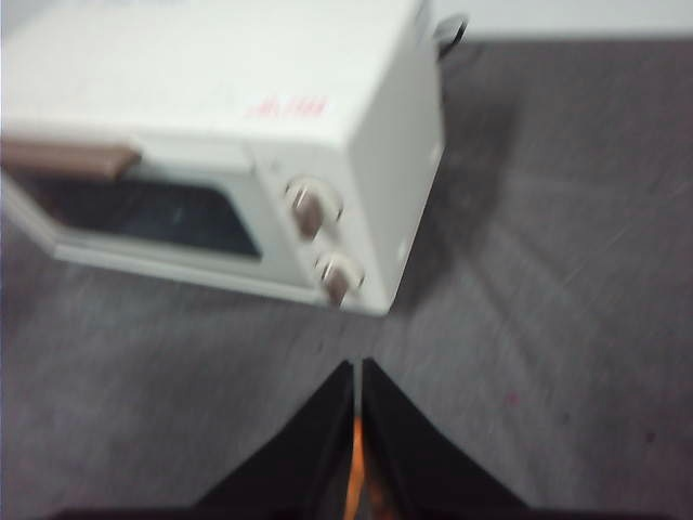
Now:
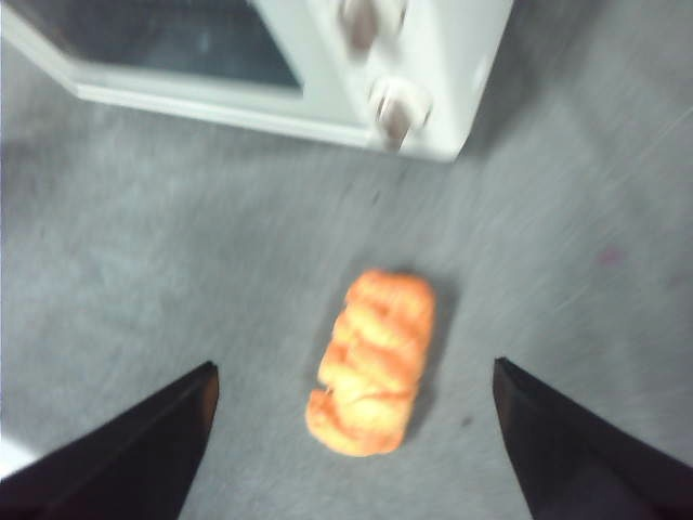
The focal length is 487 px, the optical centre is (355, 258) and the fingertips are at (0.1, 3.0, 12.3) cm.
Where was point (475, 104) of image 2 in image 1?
[400, 272]
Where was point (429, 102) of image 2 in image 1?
[362, 270]
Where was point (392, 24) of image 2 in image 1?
[332, 218]
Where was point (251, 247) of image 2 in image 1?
[203, 392]
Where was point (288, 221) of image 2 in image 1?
[240, 368]
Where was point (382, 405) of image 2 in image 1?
out of view
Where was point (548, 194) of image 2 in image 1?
[461, 345]
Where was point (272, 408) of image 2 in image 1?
out of view
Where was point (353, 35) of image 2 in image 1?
[303, 223]
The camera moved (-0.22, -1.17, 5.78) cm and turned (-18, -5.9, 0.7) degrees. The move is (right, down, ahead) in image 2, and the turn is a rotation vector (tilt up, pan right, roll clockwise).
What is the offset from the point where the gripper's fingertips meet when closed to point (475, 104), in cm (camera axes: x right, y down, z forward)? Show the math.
Match in image 1: (400, 272)
Lens distortion: small
With the camera's turn undone = (400, 272) rotated by (18, 5.9, -0.7) degrees = (454, 113)
Parallax in x = 454 - 475 = -21 px
Pixels from centre = 454 - 355 = 99 px
Depth = (focal length * move right - pixels from centre * move ahead) / parallax = (487 * (-0.22) - 99 * 5.78) / (-21) = (-107.14 - 572.22) / (-21) = -679.36 / (-21) = 32.4 cm
Right of the camera = (x - centre x) * depth / focal length = (475 - 355) * 32.4 / 487 = 8.0 cm
Down from the camera = (y - centre y) * depth / focal length = (104 - 258) * 32.4 / 487 = -10.2 cm
From the fingertips = (right, down, depth) - fingertips = (8.0, -10.2, 32.4) - (0.1, 3.0, 12.3) = (7.9, -13.2, 20.1) cm
Between the fingers? no
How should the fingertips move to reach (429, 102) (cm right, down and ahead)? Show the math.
Match in image 1: (362, 270)
Lens distortion: small
With the camera's turn undone = (362, 270) rotated by (18, 5.9, -0.7) degrees = (413, 112)
Parallax in x = 413 - 429 = -16 px
Pixels from centre = 413 - 355 = 58 px
Depth = (focal length * move right - pixels from centre * move ahead) / parallax = (487 * (-0.22) - 58 * 5.78) / (-16) = (-107.14 - 335.24) / (-16) = -442.38 / (-16) = 27.6 cm
Right of the camera = (x - centre x) * depth / focal length = (429 - 355) * 27.6 / 487 = 4.2 cm
Down from the camera = (y - centre y) * depth / focal length = (102 - 258) * 27.6 / 487 = -8.8 cm
From the fingertips = (right, down, depth) - fingertips = (4.2, -8.8, 27.6) - (0.1, 3.0, 12.3) = (4.1, -11.8, 15.3) cm
Between the fingers? no
